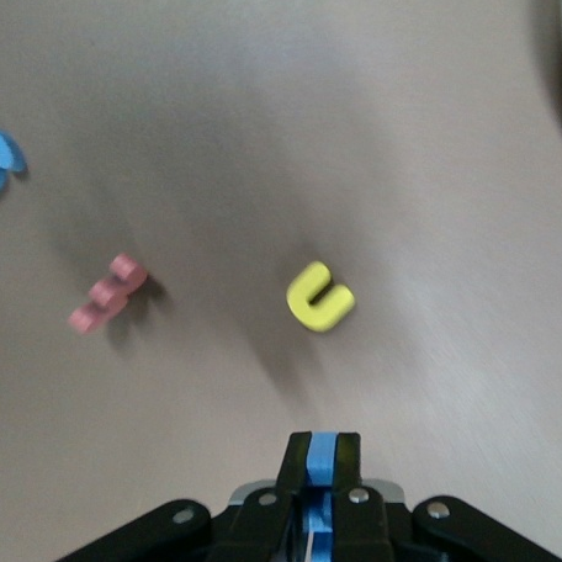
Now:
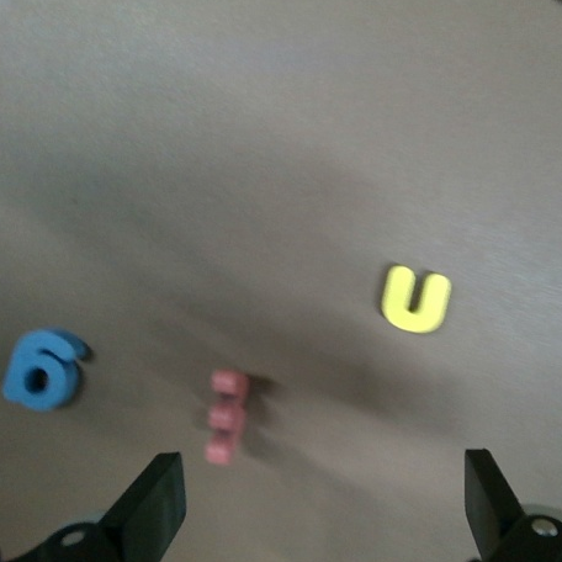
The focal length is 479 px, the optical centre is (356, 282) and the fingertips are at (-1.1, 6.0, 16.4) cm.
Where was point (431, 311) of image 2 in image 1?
[325, 313]
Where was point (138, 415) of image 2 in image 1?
[34, 251]
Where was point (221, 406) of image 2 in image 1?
[108, 284]
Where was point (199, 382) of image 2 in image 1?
[104, 255]
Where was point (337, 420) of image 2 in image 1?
[199, 351]
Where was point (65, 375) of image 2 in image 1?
out of view
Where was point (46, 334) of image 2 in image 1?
out of view
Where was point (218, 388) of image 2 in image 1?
[114, 268]
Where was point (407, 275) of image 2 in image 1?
[323, 274]
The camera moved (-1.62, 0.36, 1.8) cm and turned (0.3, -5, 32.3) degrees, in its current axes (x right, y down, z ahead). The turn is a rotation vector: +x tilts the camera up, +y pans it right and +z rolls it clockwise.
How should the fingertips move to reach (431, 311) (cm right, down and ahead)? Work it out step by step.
Match in image 1: (325, 313)
Lens distortion: small
Corrected for the turn = (325, 313) rotated by (-0.3, 5, -32.3) degrees = (387, 316)
Disparity in x = 387 − 431 = -44 px
Pixels from centre = 387 − 356 = 31 px
Depth = (focal length × move right − pixels from centre × move ahead) ÷ disparity = (479 × (-1.62) − 31 × 1.8) ÷ (-44) = (-775.98 − 55.8) ÷ (-44) = -831.78 ÷ (-44) = 18.9 cm
Right of the camera = (x − centre x) × depth ÷ focal length = (431 − 356) × 18.9 ÷ 479 = 3.0 cm
Down from the camera = (y − centre y) × depth ÷ focal length = (311 − 282) × 18.9 ÷ 479 = 1.1 cm
From the fingertips = (right, down, depth) − fingertips = (3.0, 1.1, 18.9) − (-1.1, 6.0, 16.4) = (4.1, -4.9, 2.5) cm
Would closing now pinch that exact spot? no
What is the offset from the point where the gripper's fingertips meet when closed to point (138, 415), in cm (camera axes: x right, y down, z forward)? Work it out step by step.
Match in image 1: (34, 251)
Lens distortion: small, but the parallax is too slight for a reliable depth
Depth by eye ≈ 19.8 cm
Right of the camera = (x − centre x) × depth ÷ focal length = (138 − 356) × 19.8 ÷ 479 = -9.0 cm
Down from the camera = (y − centre y) × depth ÷ focal length = (415 − 282) × 19.8 ÷ 479 = 5.5 cm
From the fingertips = (right, down, depth) − fingertips = (-9.0, 5.5, 19.8) − (-1.1, 6.0, 16.4) = (-7.9, -0.5, 3.4) cm
Would closing now pinch that exact spot? no
